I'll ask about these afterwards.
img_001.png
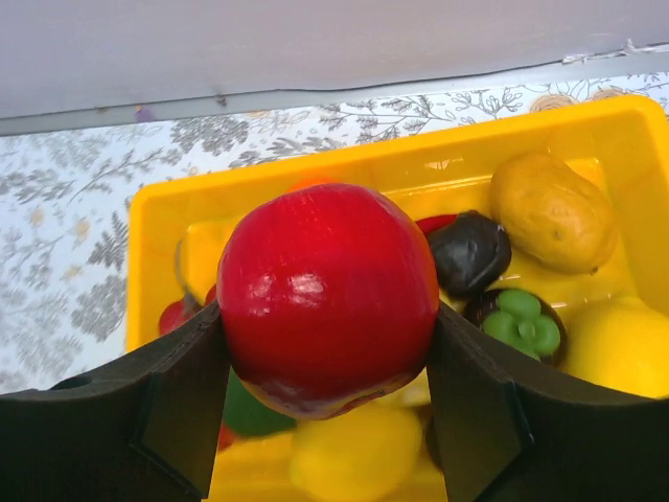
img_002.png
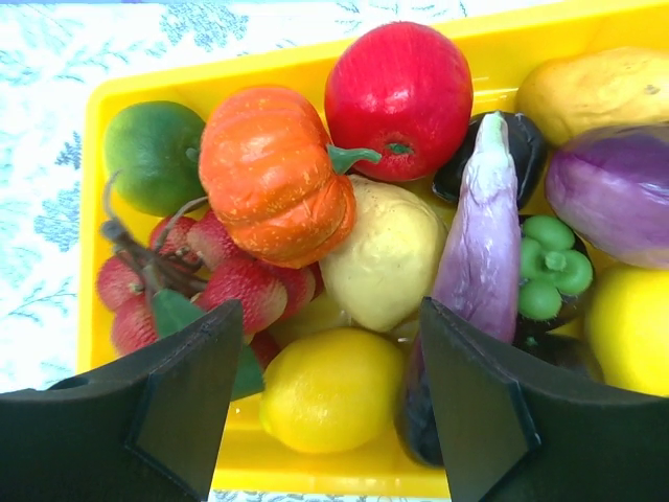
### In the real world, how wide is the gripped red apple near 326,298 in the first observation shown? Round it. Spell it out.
seven centimetres

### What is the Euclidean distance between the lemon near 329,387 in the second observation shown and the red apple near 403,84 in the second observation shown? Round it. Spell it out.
fifteen centimetres

